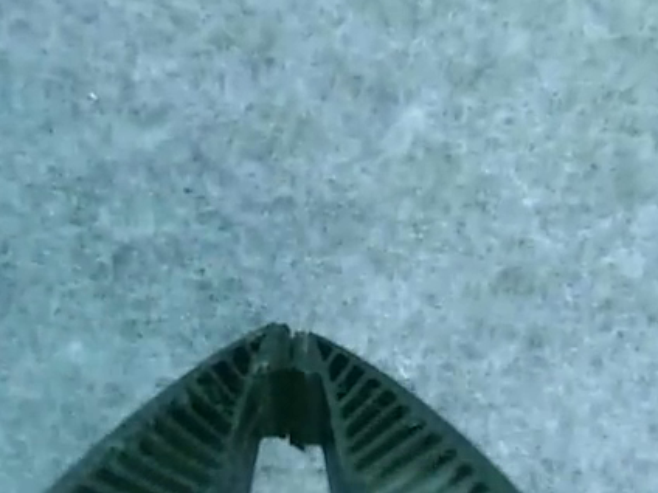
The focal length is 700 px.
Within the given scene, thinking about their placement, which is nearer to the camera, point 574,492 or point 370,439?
point 370,439

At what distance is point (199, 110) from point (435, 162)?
4.9 cm

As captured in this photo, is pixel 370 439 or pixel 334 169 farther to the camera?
pixel 334 169

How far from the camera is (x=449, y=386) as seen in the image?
5.49 inches

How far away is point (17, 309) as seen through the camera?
135 mm

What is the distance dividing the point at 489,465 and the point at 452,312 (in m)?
0.05

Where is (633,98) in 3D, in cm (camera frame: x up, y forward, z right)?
(3.1, 14.5, 6.4)

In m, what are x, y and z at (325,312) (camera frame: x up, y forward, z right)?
(-0.013, 0.139, -0.001)

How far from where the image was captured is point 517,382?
140 mm

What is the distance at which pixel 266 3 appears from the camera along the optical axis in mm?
141

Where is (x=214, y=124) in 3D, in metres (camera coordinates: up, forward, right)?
(0.024, 0.139, -0.023)

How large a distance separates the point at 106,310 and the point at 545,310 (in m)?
0.09

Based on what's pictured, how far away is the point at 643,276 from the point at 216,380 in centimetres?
9.0

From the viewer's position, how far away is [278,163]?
0.458ft

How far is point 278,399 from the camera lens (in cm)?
11.6

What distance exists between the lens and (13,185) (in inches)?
5.37

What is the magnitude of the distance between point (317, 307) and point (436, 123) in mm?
45

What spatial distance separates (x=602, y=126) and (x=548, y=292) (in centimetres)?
3.7

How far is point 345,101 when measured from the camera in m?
0.14

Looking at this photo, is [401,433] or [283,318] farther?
[283,318]

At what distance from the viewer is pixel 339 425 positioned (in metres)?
0.10
